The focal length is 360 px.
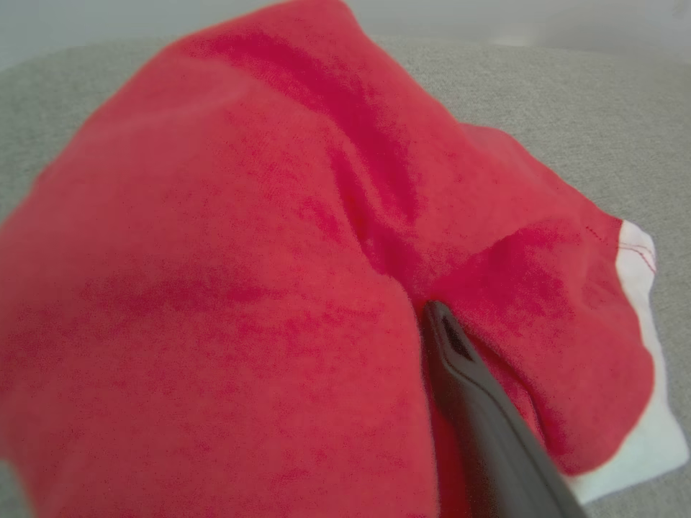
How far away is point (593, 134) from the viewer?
0.552 feet

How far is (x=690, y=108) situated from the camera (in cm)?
18.9

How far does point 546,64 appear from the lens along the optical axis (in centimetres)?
18.4

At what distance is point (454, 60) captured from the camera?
0.17 m

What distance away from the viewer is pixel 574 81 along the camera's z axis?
180 millimetres

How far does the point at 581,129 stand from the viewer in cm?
16.8

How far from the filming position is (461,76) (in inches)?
6.59

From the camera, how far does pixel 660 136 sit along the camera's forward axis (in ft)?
0.57

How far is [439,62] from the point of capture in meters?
0.17
